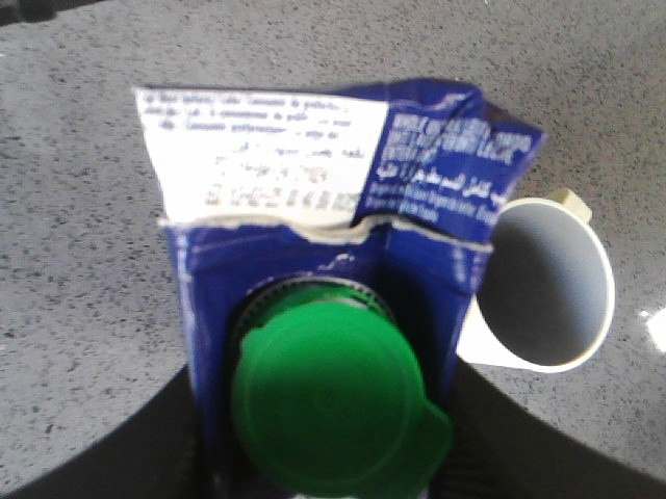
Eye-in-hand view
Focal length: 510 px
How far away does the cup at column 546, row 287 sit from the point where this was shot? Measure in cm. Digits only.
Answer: 28.6
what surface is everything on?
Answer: Speckled grey surface
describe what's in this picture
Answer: A blue-and-white carton with a green cap is close to the camera between dark gripper fingers, with a white mug beside it on a speckled grey surface.
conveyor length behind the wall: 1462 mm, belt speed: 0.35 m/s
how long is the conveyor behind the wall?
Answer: The conveyor is 1462 mm long.
